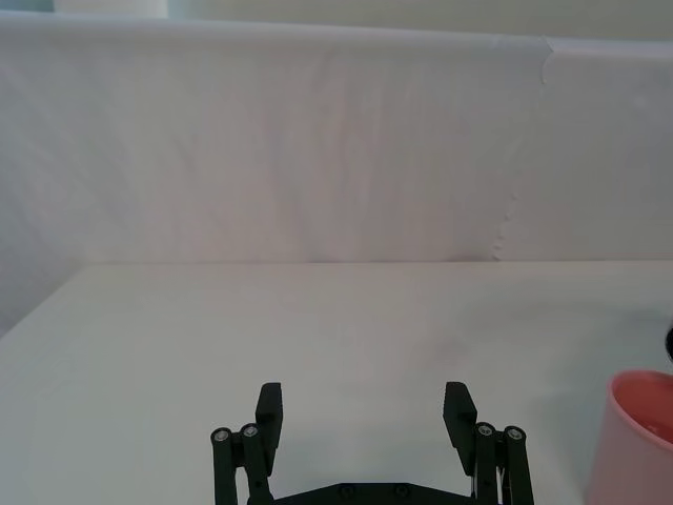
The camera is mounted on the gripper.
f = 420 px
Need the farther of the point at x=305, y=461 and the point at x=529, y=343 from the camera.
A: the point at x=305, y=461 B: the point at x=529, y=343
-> B
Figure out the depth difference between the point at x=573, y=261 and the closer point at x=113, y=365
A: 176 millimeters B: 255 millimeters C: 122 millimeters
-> B
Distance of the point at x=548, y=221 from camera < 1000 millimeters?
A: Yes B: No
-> A
